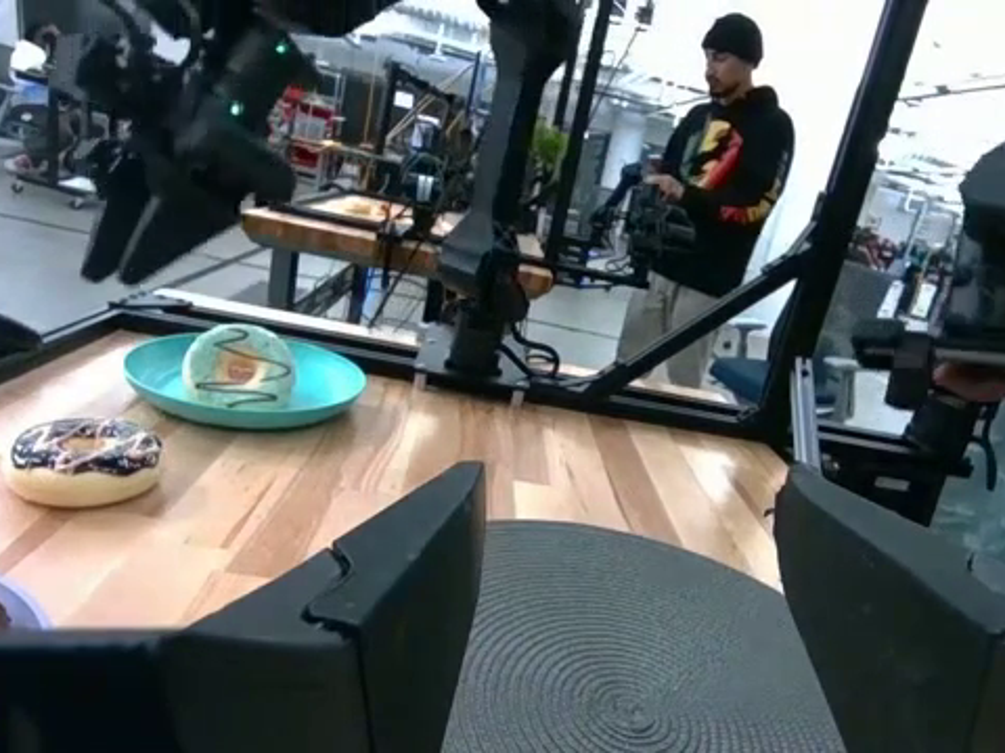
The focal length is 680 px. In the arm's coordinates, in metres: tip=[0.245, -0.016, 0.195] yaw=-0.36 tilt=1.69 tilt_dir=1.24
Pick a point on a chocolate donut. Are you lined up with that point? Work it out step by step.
Chocolate donut: at (80, 461)
Going straight down, the gripper lands: below the picture
Gap right in the picture ≈ -0.286 m
Gap up in the picture ≈ 0.279 m
Picture right, in the arm's axes = (cos(yaw), sin(yaw)) = (cos(-0.36), sin(-0.36)) = (0.936, -0.352)
Picture up, in the arm's axes = (-sin(yaw), cos(yaw)) = (0.352, 0.936)
Move = gap right × picture right + gap up × picture up = -0.286 × (0.936, -0.352) + 0.279 × (0.352, 0.936) = (-0.169, 0.362) m
Target = tip + move = (0.245, -0.016) + (-0.169, 0.362) = (0.076, 0.346) m
Length of the move = √((-0.169)² + 0.362²) = 0.400 m
Lined up (within 0.02 m)? 0.400 ≥ 0.02, so no
